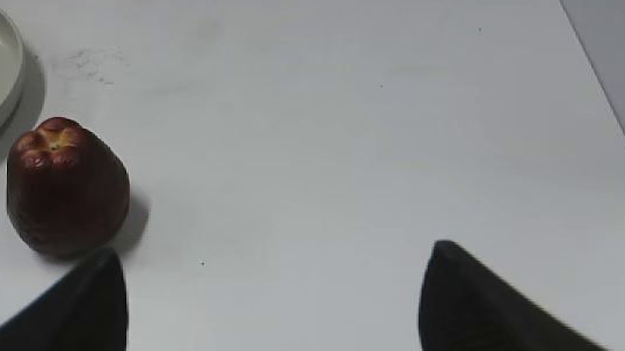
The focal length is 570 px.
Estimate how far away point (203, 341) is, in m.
0.321
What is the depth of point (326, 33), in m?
0.484
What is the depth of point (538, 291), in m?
0.336
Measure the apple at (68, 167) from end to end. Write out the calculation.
Real span ≈ 8.6 cm
Edge pixels: (68, 118), (68, 258)
Apparent span = 258 − 118 = 140 px
